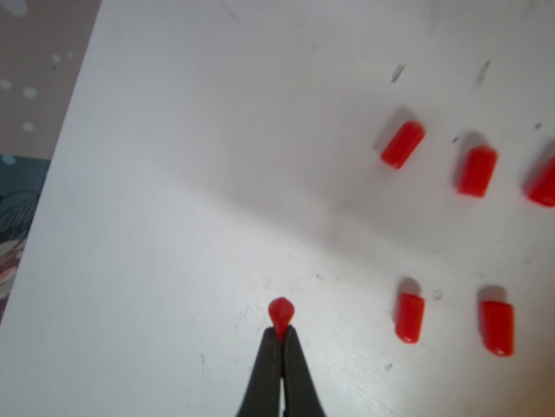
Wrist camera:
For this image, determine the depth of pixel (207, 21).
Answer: Depth: 6 inches.
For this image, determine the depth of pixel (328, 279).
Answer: Depth: 6 inches.
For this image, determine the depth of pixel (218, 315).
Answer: Depth: 6 inches.
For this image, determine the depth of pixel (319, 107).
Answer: Depth: 5 inches.
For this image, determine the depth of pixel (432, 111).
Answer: Depth: 5 inches.
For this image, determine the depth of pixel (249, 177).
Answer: Depth: 6 inches.
